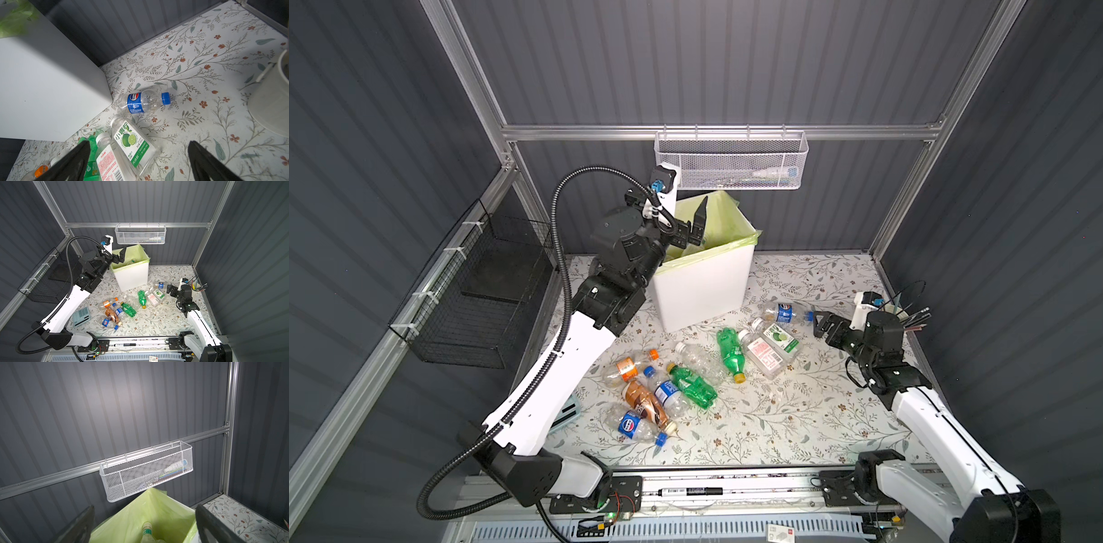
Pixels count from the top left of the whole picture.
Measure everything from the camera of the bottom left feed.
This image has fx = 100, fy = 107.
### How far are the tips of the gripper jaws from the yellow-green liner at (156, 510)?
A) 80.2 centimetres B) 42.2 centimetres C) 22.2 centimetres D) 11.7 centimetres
B) 42.2 centimetres

